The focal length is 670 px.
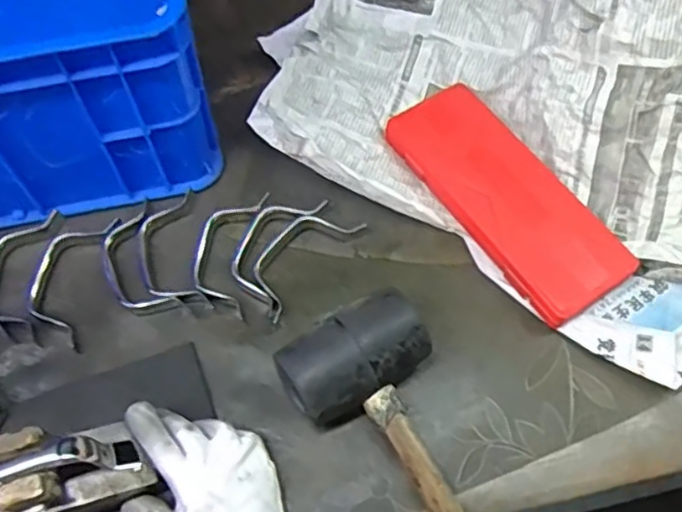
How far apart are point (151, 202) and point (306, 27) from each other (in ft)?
0.851

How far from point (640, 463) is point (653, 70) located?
0.345 m

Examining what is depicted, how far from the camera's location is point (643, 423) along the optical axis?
55.3 cm

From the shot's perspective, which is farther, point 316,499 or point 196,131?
point 196,131

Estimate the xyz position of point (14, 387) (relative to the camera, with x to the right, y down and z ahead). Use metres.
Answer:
(-0.273, 0.110, 0.566)

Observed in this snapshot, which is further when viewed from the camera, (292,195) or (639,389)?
(292,195)

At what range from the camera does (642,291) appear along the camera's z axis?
1.985 feet

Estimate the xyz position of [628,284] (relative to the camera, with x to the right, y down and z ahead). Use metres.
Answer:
(0.260, 0.026, 0.606)

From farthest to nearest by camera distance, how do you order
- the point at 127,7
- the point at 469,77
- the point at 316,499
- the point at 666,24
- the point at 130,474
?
the point at 127,7, the point at 469,77, the point at 666,24, the point at 316,499, the point at 130,474

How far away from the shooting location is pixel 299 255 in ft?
2.021

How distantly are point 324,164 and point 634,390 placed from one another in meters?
0.338

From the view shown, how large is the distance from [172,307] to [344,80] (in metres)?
0.290

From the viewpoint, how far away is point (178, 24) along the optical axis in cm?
50.0

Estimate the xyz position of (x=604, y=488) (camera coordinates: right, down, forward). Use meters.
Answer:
(0.212, 0.187, 0.538)

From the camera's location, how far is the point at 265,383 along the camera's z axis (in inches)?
22.44

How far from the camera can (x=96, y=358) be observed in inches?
22.43

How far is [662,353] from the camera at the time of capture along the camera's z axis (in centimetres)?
55.9

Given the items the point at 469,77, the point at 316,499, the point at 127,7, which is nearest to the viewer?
the point at 316,499

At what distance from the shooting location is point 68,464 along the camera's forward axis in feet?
1.462

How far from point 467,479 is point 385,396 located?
0.316 feet

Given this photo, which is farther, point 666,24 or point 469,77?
point 469,77

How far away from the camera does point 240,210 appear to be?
63.0cm

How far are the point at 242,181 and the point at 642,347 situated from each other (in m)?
0.395
